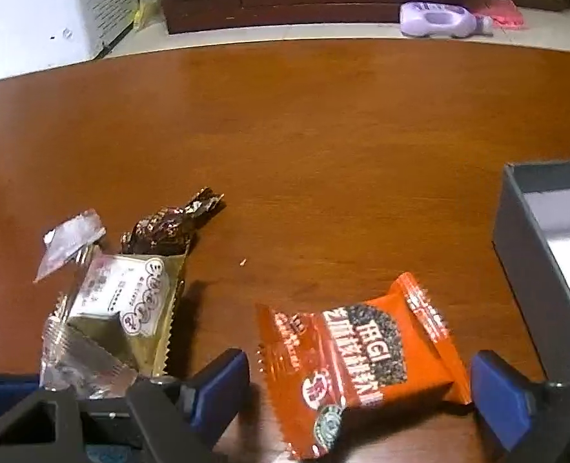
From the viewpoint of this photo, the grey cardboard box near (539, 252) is 15 cm away.
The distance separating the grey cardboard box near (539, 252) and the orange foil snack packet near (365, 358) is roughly 7 cm.
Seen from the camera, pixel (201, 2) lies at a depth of 171 cm.
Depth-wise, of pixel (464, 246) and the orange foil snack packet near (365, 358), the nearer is the orange foil snack packet near (365, 358).
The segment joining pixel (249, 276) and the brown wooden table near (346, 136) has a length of 12 cm.
